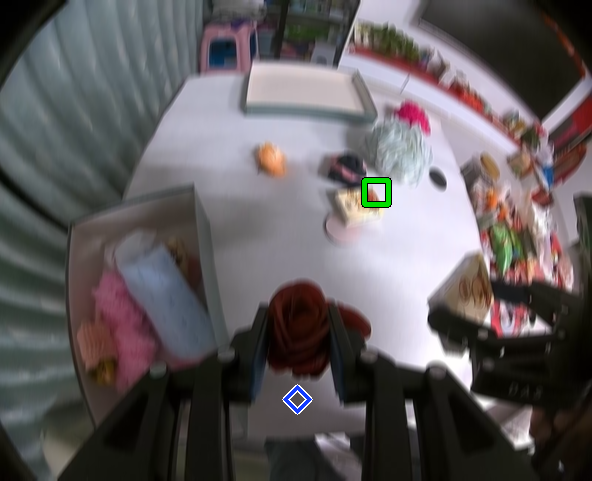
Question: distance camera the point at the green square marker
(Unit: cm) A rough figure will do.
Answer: Its depth is about 40 centimeters.

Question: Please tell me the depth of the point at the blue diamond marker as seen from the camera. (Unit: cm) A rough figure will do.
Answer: The camera is 28 centimeters from the point at the blue diamond marker.

